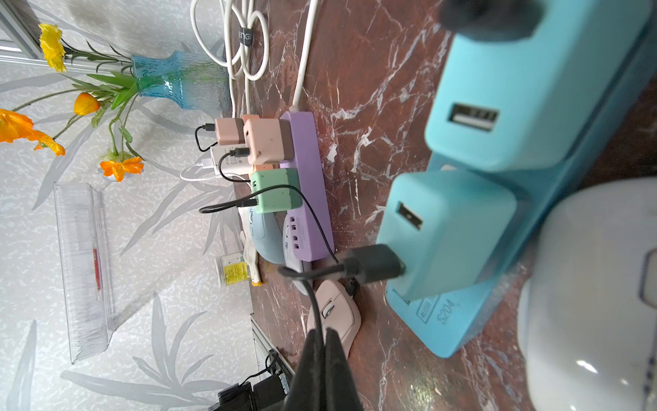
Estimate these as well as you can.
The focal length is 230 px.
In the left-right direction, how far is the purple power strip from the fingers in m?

Maybe 0.014 meters left.

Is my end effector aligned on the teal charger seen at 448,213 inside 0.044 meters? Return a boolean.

False

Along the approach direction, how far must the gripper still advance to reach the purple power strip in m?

The purple power strip: 0.144 meters.

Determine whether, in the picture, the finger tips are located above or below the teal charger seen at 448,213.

The finger tips appear below the teal charger seen at 448,213 in the picture.

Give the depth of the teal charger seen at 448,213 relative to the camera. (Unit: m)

It's 0.073 meters away.

